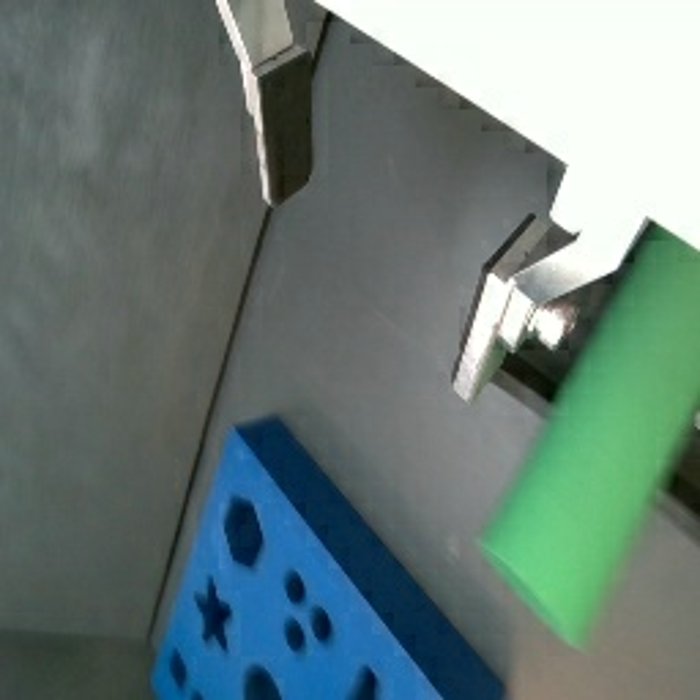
1. What depth does the camera see pixel <463, 646> at? Roughly is fine.
28cm
2. quick q: pixel <42, 313> under 73cm from the cam?
yes
3. What's the range from the camera to pixel <138, 211>? Roughly is fine.
34cm
4. Is it pixel <575, 545> or pixel <17, 198> that's farther from the camera?
pixel <17, 198>
